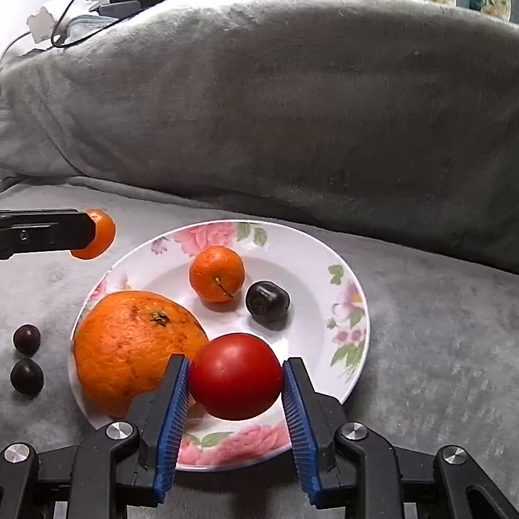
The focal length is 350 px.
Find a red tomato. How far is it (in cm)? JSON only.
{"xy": [234, 383], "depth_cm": 10.4}
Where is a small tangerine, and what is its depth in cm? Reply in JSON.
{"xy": [216, 274], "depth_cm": 21.8}
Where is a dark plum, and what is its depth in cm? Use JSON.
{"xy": [268, 302], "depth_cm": 20.6}
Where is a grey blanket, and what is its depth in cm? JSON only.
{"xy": [481, 373], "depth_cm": 16.5}
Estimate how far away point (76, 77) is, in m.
0.295
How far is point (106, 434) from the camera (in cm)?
7.4
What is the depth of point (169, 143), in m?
0.302
